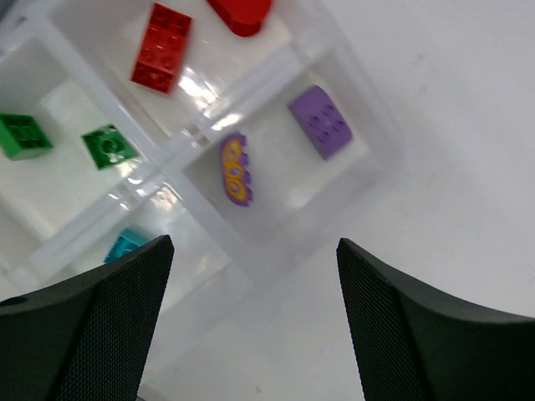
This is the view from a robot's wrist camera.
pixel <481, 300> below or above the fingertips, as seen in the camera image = below
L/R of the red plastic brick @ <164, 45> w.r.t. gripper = left
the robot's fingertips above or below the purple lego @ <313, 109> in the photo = below
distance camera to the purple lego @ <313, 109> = 28.5cm
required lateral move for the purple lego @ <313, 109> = right
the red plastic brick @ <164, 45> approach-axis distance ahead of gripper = 17.8cm
